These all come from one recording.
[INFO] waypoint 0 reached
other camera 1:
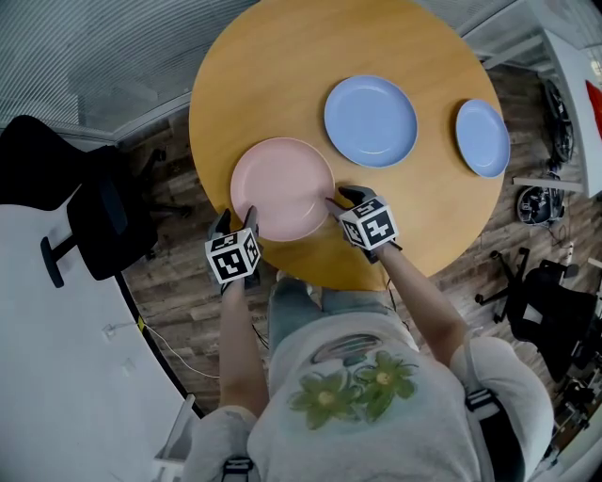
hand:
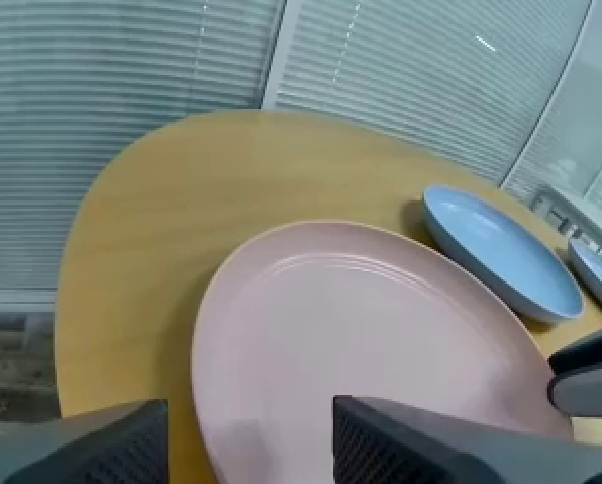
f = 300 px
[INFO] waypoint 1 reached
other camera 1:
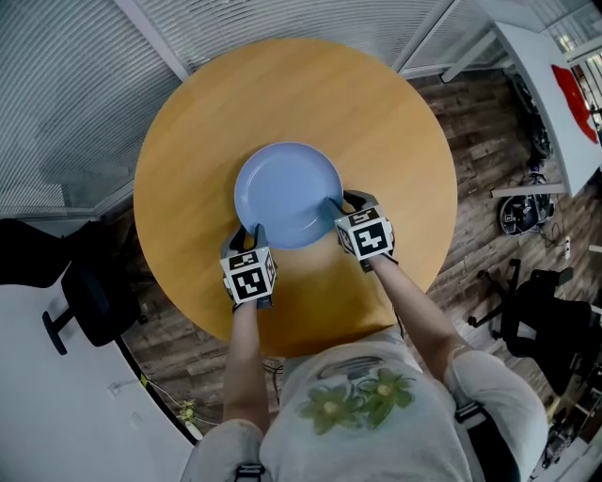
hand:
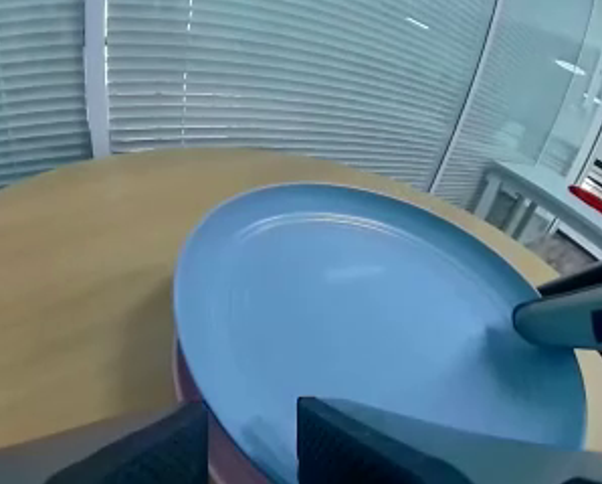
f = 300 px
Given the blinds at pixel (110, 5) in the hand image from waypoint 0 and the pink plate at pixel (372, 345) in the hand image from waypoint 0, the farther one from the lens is the blinds.
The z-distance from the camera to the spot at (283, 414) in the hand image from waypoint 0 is 0.120 m.
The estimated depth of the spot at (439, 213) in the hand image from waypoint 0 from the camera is 0.415 m.
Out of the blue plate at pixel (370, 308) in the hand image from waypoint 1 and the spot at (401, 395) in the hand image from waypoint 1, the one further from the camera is the blue plate at pixel (370, 308) in the hand image from waypoint 1.
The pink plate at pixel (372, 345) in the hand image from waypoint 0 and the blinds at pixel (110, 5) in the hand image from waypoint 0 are 0.717 m apart.
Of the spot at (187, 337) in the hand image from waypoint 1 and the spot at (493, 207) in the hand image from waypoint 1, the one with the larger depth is the spot at (493, 207) in the hand image from waypoint 1.
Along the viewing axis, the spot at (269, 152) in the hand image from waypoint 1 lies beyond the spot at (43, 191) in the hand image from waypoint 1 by 0.308 m.
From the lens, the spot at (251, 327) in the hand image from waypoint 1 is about 0.145 m away.
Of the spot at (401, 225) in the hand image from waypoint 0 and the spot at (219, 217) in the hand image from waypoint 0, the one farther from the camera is the spot at (401, 225) in the hand image from waypoint 0.
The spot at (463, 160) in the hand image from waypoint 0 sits 1.100 m from the camera.
